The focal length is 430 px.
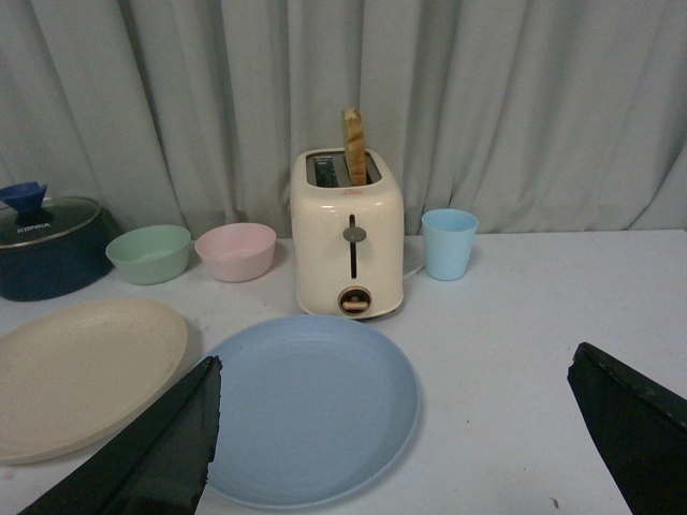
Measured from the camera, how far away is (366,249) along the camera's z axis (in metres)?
0.486

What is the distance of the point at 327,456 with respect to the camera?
1.220ft

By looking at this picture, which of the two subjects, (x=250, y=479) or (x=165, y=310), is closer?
(x=250, y=479)

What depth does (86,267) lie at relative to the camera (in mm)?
623

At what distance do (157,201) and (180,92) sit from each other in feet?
0.583

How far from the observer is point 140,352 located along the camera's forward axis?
497 millimetres

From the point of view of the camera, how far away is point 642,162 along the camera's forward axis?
0.660 m

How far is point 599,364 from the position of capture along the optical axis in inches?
3.52

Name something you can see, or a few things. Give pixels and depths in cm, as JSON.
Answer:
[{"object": "blue plate", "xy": [306, 406], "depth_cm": 42.1}]

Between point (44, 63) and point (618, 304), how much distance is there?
84.0 centimetres

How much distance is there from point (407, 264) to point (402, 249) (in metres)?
0.142

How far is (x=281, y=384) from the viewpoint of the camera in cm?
44.7

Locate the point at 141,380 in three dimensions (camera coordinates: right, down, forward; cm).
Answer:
(-21.8, 12.7, 45.7)

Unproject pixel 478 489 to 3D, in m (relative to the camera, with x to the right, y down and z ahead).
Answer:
(0.110, 0.186, 0.347)

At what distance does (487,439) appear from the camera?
1.276 feet

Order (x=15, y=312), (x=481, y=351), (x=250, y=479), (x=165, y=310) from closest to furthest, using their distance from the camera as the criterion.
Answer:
(x=250, y=479), (x=481, y=351), (x=165, y=310), (x=15, y=312)

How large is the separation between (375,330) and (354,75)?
0.351 metres

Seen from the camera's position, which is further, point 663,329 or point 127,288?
point 127,288
